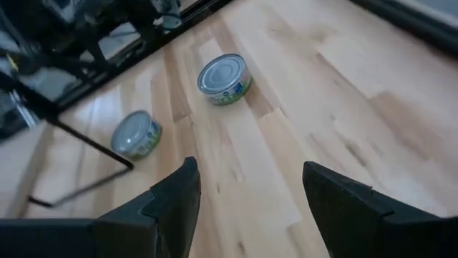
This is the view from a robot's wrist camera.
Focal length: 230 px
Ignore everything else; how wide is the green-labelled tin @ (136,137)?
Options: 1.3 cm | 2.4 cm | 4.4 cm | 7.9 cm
7.9 cm
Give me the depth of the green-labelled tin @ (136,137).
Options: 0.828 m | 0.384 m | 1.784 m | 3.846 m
0.384 m
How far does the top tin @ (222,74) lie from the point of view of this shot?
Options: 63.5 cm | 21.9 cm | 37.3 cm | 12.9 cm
37.3 cm
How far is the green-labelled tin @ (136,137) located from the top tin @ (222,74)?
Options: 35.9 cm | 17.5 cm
17.5 cm
